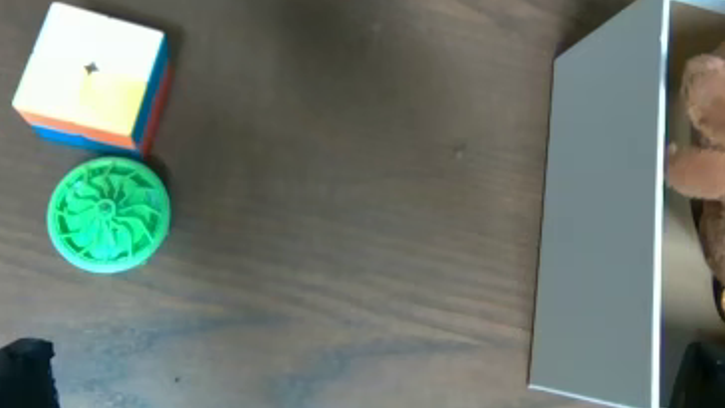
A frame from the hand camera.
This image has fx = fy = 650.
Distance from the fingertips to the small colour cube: two hundred fifteen millimetres.
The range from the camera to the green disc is two hundred eighty-five millimetres.
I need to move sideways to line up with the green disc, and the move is one hundred nine millimetres to the left.
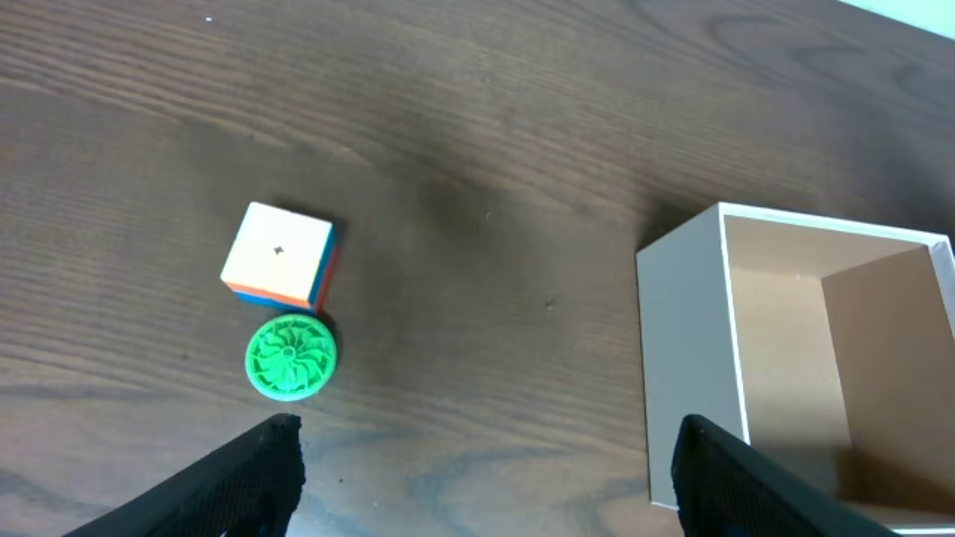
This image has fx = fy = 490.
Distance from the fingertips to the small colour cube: two hundred eighteen millimetres.
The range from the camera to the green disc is two hundred eighty-seven millimetres.
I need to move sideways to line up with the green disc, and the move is one hundred thirteen millimetres to the left.
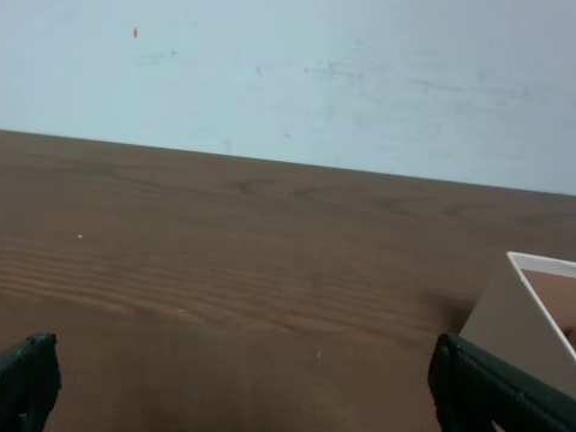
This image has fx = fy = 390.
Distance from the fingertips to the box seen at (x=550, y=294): two hundred seventy-seven millimetres.
